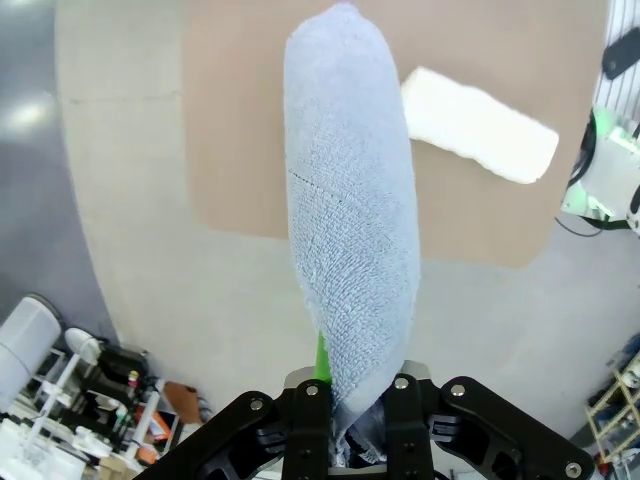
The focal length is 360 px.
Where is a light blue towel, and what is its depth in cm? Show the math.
Pixel: (347, 147)
Endpoints: (290, 237), (417, 228)
Size in the image = sqrt((417 - 290)**2 + (237 - 228)**2) = 127 px
True size ~ 5.0 cm
Distance = focal length * true size / size in the image = 360 * 5.0 / 127 = 14.2 cm
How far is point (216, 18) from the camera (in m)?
0.395
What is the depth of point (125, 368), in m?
2.160
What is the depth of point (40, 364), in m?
1.983
